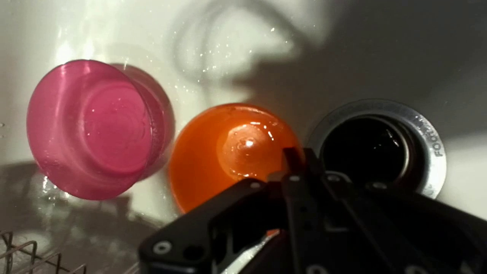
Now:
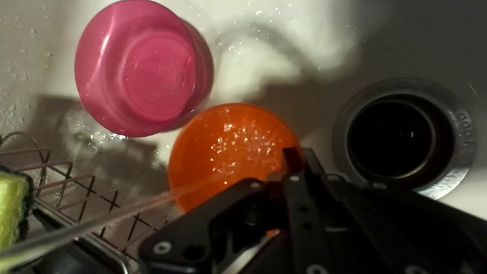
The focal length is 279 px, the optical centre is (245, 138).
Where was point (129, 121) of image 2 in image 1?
[98, 179]
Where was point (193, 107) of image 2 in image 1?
[160, 152]
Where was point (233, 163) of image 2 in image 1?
hidden
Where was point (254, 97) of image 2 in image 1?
hidden
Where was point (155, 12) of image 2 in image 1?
[101, 68]
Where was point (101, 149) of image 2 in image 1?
[74, 207]
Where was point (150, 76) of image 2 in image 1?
[111, 128]
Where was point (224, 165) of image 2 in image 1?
hidden
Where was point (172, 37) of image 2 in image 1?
[127, 86]
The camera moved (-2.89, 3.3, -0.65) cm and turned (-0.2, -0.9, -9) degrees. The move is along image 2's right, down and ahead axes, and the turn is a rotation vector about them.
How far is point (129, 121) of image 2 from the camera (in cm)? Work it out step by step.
Match in image 1: (98, 179)
Lens distortion: small
Corrected for the turn = (98, 179) rotated by (0.2, 0.9, 9) degrees = (99, 155)
Shift in y = 155 - 121 = 34 px
Pixels from centre = 155 - 138 = 17 px
Depth = (focal length × move down - pixels from centre × move ahead) / shift = (279 × 3.3 - 17 × (-0.65)) / 34 = (920.7 - (-11.05)) / 34 = 931.75 / 34 = 27.4 cm
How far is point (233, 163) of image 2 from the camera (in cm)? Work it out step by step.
Match in image 1: hidden, so can't triangulate
Estimated depth ≈ 20.2 cm
